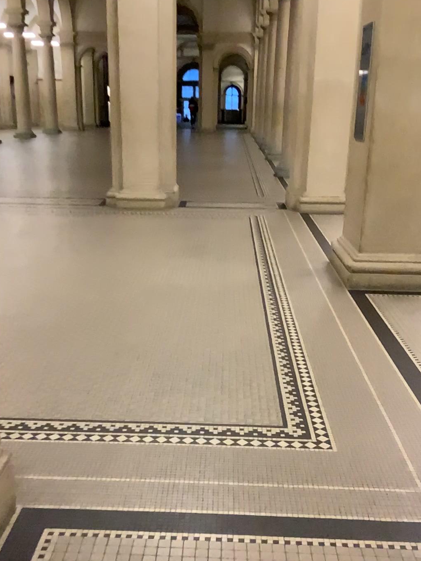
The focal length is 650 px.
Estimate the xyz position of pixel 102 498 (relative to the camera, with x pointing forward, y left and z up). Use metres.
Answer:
(2.48, 0.42, -0.84)

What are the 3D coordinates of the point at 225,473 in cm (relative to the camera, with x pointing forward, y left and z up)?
(268, -6, -80)

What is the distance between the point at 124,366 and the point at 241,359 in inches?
27.2

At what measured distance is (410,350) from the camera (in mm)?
4072

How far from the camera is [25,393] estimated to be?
133 inches

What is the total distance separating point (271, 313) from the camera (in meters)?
4.66

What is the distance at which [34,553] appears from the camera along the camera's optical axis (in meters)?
2.15

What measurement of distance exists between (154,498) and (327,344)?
1939mm

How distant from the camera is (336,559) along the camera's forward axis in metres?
2.16

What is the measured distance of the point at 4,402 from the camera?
10.7 ft

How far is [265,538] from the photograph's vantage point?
2.27 m

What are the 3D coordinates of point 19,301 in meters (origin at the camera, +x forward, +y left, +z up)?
(4.86, 1.43, -0.16)

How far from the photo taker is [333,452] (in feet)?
9.41

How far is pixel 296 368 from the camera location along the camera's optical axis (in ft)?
12.3
